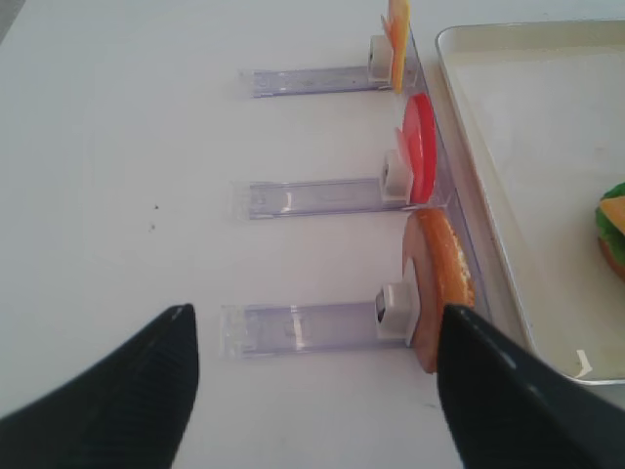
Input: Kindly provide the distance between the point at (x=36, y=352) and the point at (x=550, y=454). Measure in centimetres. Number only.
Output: 34.5
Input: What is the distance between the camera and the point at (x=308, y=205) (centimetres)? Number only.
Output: 37.6
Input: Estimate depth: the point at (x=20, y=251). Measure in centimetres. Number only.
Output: 37.4
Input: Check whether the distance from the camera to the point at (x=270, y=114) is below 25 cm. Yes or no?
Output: No.
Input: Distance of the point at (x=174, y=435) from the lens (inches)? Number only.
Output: 4.1
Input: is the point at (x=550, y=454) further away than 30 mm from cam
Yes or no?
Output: Yes.
